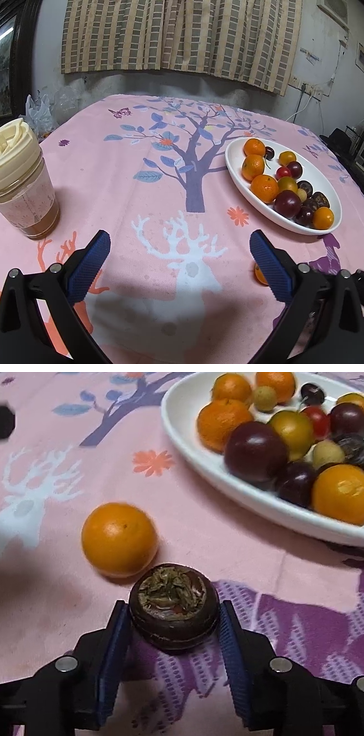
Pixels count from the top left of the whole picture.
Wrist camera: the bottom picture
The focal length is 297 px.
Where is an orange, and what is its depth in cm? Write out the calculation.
Location: (119, 540)
Edges: (93, 567), (146, 513)
Apparent span = sqrt((146 - 93)**2 + (567 - 513)**2) = 76 px
True span ~ 3.6 cm
Depth = focal length * true span / apparent span = 297 * 3.6 / 76 = 14.1 cm
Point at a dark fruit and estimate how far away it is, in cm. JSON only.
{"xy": [174, 613], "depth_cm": 10.9}
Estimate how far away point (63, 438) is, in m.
0.24
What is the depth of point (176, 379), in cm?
32.2
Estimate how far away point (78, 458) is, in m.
0.22
